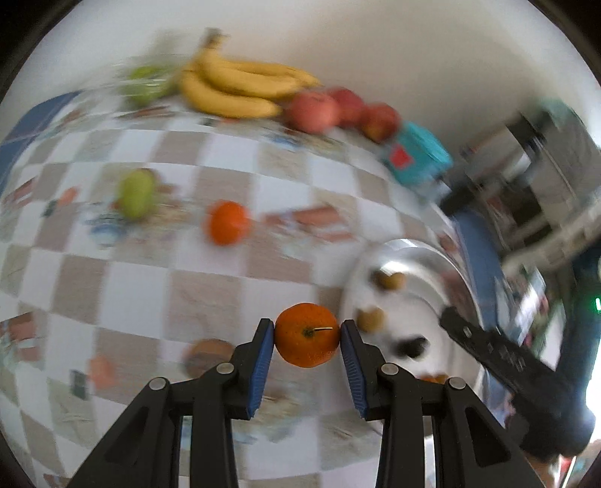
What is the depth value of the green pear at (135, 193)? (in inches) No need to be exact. approximately 6 in
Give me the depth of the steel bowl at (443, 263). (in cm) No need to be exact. approximately 27 cm
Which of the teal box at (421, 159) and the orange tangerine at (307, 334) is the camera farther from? the teal box
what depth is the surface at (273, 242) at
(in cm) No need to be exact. approximately 22 cm
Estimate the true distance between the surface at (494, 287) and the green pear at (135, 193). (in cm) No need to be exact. approximately 59 cm
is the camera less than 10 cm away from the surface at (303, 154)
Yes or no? no
